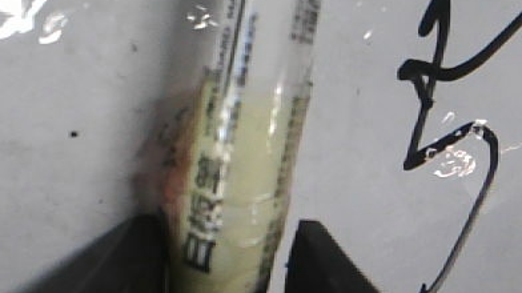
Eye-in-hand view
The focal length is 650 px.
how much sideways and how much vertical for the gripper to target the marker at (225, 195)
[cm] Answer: right by 0.0 cm / up by 2.3 cm
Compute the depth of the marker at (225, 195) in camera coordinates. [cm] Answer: about 9.5 cm
